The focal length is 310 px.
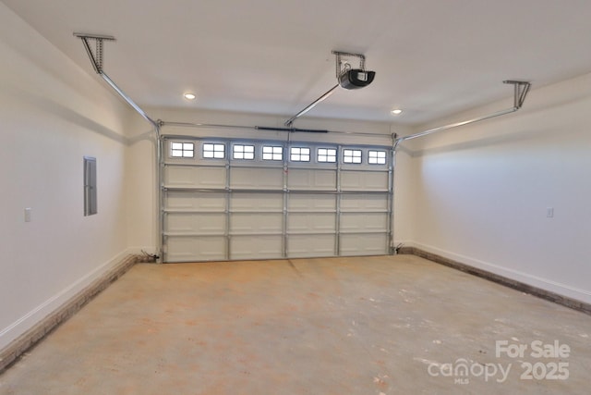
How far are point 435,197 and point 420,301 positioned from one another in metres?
2.80

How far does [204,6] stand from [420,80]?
2.72 metres

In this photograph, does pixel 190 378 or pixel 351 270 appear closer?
pixel 190 378

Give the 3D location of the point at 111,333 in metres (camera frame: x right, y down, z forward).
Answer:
(-1.69, 1.24, 2.86)

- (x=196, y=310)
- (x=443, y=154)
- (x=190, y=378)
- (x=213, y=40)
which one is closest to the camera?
(x=190, y=378)

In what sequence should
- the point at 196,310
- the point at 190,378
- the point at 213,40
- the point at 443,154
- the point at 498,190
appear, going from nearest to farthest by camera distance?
the point at 190,378, the point at 213,40, the point at 196,310, the point at 498,190, the point at 443,154

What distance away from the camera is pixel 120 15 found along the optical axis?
2.45 meters

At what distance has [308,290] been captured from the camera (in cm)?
416

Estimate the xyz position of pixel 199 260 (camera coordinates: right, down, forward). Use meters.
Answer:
(-1.75, 1.15, 5.71)

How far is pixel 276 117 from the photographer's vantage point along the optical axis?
19.4ft

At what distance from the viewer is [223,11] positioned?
2.37m

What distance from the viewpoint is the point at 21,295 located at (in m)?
2.60

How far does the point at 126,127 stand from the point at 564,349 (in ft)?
20.8

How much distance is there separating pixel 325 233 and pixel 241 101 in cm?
300

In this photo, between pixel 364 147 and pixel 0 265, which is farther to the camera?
pixel 364 147

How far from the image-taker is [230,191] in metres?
5.79

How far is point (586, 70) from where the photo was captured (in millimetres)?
3426

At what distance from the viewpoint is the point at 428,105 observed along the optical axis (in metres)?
5.04

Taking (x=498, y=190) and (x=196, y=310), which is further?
(x=498, y=190)

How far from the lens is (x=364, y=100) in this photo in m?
4.75

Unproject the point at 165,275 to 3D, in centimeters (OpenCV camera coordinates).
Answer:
(-199, 119, 478)

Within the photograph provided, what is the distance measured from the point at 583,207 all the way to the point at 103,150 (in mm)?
6080

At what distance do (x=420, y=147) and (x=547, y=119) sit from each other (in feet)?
8.38
